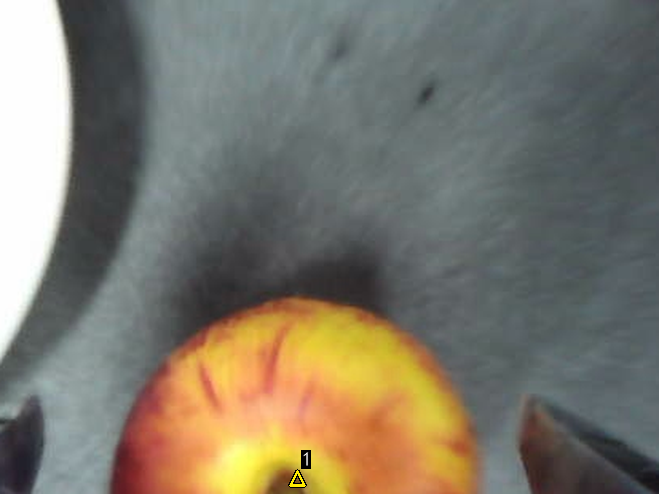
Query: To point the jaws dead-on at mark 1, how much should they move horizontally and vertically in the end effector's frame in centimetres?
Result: Right 0.2 centimeters, down 0.1 centimeters.
